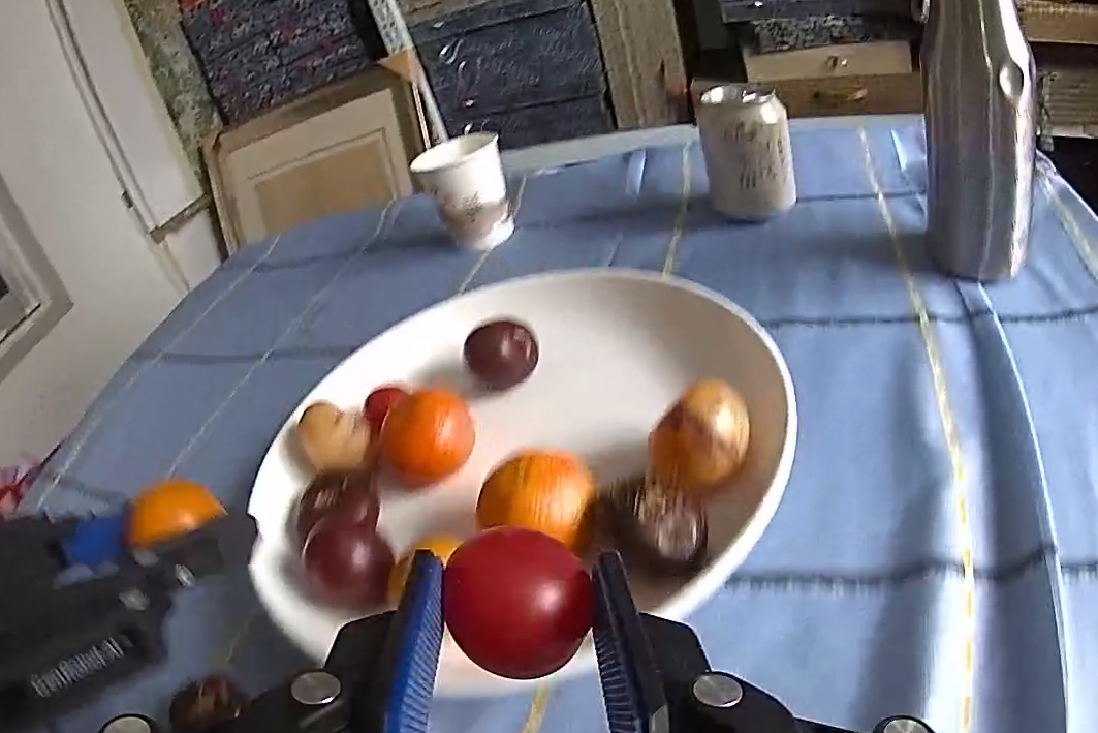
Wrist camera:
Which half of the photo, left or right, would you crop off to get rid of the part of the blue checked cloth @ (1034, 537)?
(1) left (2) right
2
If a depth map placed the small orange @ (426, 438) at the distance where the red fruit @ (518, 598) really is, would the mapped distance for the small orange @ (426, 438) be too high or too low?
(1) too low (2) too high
1
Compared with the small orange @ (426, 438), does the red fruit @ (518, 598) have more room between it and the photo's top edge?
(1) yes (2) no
1
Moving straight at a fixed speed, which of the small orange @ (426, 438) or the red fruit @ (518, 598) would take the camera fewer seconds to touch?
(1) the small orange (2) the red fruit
2
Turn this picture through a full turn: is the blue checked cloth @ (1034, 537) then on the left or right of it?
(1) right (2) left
1
